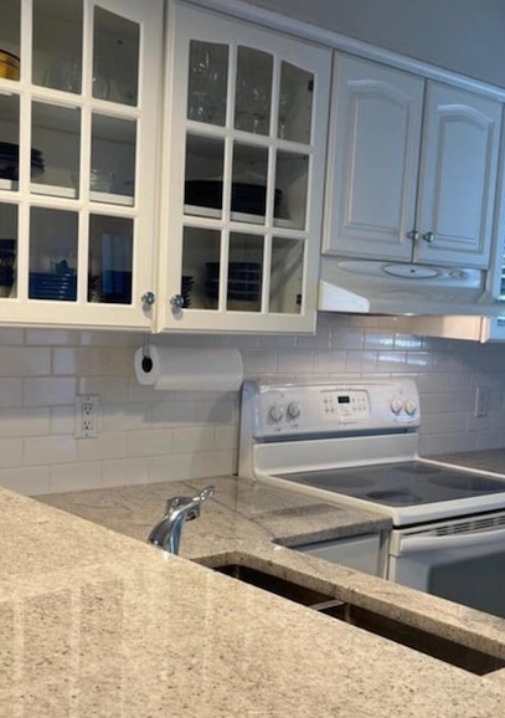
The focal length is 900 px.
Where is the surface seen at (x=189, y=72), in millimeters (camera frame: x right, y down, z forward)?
(-147, -668, 2140)

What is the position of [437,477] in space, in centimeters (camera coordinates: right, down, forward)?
(60, 38, 288)

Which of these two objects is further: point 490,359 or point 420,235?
point 490,359

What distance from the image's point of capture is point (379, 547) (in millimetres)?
2317

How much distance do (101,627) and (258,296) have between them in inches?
54.0

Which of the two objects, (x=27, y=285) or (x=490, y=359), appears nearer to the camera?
(x=27, y=285)

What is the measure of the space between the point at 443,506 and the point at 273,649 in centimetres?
148

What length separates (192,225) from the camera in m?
2.17

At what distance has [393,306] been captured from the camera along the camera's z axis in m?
2.59

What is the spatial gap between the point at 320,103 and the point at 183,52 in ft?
1.51

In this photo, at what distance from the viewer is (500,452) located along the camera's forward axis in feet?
11.4

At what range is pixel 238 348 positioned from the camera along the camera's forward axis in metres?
2.71

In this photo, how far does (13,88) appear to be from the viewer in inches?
73.2

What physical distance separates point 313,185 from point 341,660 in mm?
1618

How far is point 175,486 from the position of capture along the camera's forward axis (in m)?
2.55

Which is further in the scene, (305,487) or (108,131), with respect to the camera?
(305,487)

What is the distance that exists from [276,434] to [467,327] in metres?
0.70

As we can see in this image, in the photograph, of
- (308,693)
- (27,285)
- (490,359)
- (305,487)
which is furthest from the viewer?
(490,359)

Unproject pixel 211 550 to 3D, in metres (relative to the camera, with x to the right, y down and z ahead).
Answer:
(-0.09, 0.41, 1.92)

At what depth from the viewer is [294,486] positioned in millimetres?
2582

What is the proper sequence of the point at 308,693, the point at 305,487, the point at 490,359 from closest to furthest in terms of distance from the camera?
1. the point at 308,693
2. the point at 305,487
3. the point at 490,359

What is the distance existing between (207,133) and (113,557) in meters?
1.18

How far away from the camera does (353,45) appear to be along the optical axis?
2.44 m
